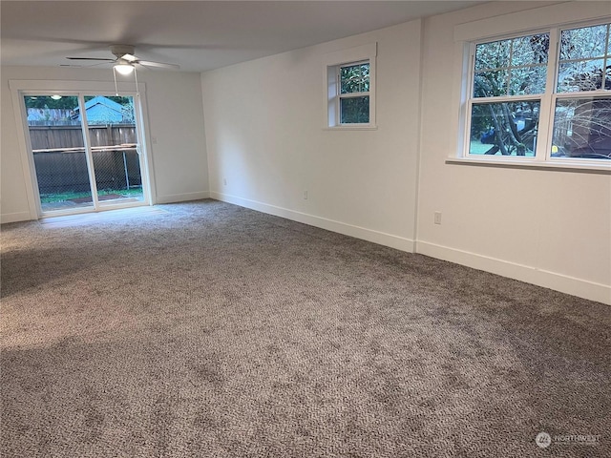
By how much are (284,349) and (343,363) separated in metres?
0.39

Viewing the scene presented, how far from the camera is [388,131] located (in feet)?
14.9

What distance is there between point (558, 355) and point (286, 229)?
3716 mm

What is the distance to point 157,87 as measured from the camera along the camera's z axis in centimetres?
735

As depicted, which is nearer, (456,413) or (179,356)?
(456,413)

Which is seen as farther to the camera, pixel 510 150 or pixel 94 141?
pixel 94 141

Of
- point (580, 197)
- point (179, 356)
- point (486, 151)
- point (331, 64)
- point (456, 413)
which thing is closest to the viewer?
point (456, 413)

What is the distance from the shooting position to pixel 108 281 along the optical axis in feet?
12.8

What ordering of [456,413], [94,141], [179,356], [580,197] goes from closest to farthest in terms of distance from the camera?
[456,413] → [179,356] → [580,197] → [94,141]

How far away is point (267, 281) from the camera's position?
12.5 ft

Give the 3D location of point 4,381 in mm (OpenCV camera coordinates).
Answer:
(-1682, 850, 2357)

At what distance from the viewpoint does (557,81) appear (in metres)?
3.31

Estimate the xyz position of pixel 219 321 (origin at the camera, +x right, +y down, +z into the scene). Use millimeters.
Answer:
(-627, 669, 3064)

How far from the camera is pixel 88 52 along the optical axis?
5.32 m

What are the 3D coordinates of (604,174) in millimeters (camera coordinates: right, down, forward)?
(2179, -400, 3074)

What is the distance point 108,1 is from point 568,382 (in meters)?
3.97

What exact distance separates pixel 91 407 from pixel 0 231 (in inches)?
201

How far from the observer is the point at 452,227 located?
13.7ft

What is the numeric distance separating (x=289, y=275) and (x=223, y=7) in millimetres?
2351

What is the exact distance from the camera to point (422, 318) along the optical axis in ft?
9.96

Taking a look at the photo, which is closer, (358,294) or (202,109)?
(358,294)

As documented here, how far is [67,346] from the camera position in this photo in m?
2.74

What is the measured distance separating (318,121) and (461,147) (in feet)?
6.66
